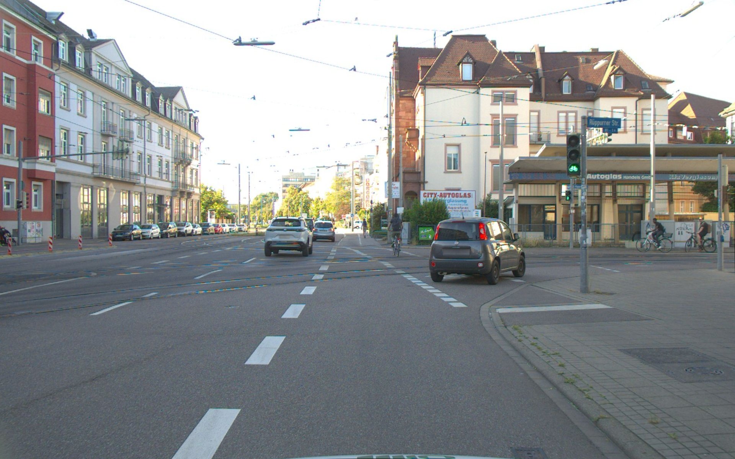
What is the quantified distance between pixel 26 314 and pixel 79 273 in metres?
9.23

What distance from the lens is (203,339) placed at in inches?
305

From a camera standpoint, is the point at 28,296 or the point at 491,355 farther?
the point at 28,296

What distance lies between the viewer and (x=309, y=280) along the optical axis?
51.2 feet

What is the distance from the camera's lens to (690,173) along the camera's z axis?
3668 cm

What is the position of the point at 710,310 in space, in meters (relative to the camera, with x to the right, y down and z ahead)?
(5.27, 1.26, 9.67)

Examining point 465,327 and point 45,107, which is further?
point 45,107

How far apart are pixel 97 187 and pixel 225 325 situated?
5301 centimetres

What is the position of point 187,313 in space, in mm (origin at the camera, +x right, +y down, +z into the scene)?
(-2977, 1334, 9898)

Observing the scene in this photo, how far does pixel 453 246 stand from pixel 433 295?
2292 millimetres

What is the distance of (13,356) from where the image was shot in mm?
6755

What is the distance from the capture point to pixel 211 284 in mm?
14514

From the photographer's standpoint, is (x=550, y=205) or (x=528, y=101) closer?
(x=550, y=205)

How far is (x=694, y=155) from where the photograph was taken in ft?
124

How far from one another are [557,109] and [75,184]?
44985 millimetres

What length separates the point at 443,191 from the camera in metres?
48.5

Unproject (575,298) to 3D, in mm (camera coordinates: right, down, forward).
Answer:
(3756, 1292, 11524)

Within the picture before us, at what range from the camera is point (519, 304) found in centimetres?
1091

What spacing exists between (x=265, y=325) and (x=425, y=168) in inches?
1877

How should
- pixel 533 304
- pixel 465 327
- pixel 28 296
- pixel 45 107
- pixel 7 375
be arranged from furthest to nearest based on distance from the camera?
pixel 45 107 → pixel 28 296 → pixel 533 304 → pixel 465 327 → pixel 7 375

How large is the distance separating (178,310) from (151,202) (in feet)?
213

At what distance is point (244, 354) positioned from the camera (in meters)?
6.86

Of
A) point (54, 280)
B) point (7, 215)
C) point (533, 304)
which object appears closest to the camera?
point (533, 304)
